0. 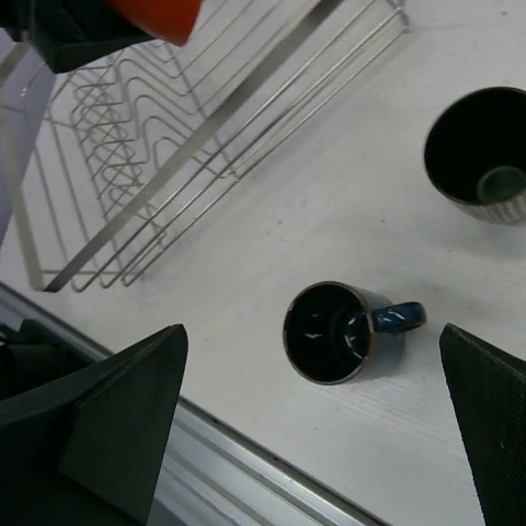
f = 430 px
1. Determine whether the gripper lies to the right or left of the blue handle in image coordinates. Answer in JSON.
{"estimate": "left"}
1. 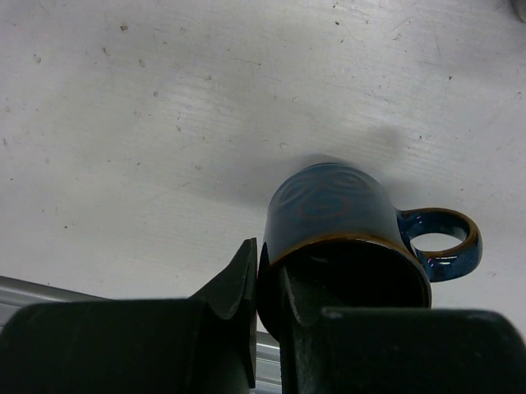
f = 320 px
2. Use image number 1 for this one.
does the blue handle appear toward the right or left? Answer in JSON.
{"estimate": "right"}
